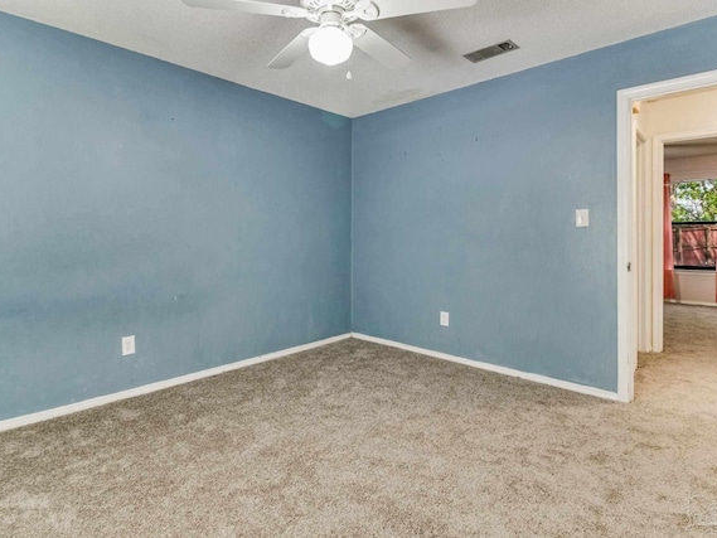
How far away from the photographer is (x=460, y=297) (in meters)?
3.40

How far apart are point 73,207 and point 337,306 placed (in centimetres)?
235

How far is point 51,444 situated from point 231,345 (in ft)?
4.37

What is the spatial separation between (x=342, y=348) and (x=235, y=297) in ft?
3.66

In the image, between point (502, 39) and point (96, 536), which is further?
point (502, 39)

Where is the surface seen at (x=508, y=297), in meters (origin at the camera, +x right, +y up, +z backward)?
(1.14, -0.22, -3.13)

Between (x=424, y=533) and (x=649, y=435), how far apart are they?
1462 millimetres

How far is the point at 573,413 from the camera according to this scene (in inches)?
95.1

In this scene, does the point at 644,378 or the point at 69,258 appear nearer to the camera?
the point at 69,258

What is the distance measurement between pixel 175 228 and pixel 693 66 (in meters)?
3.32

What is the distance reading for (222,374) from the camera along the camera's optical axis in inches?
120

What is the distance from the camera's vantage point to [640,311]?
3.65 m

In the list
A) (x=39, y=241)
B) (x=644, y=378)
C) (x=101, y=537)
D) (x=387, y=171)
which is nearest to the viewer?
(x=101, y=537)

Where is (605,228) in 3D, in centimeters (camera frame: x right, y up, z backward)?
(158, 26, -265)

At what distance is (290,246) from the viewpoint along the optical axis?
3.61 meters

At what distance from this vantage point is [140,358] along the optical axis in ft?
8.86

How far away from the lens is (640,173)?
360cm

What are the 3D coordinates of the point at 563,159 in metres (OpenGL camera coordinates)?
(1.39, 0.75, -2.81)

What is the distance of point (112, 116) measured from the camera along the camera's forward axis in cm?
254

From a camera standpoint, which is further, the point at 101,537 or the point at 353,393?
the point at 353,393

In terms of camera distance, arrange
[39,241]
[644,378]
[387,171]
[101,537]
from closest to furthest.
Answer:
1. [101,537]
2. [39,241]
3. [644,378]
4. [387,171]

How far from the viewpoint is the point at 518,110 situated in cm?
301

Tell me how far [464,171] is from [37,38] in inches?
115
